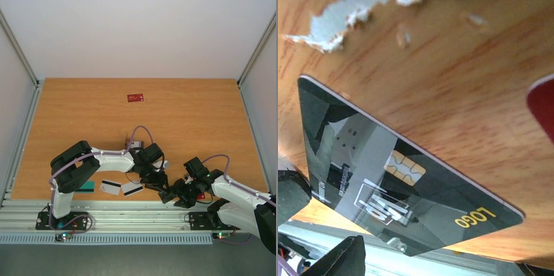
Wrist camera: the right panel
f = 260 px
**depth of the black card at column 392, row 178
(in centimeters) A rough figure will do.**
6

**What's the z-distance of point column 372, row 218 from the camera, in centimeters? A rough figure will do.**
10

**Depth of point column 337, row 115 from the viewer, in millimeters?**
54

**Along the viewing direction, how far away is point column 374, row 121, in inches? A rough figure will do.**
2

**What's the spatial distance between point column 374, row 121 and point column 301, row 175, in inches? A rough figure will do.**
3

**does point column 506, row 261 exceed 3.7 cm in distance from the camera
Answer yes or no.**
yes

